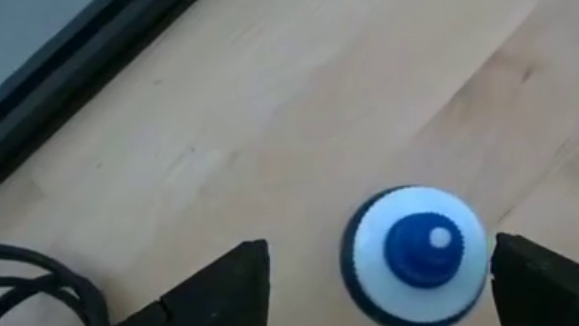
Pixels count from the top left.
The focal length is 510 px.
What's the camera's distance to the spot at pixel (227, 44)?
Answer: 217 mm
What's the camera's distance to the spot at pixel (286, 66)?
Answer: 211 mm
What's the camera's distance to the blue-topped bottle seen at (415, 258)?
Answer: 93 mm
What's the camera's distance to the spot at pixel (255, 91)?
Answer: 210 mm
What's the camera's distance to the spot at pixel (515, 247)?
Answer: 94 mm
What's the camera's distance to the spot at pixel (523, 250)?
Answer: 91 mm
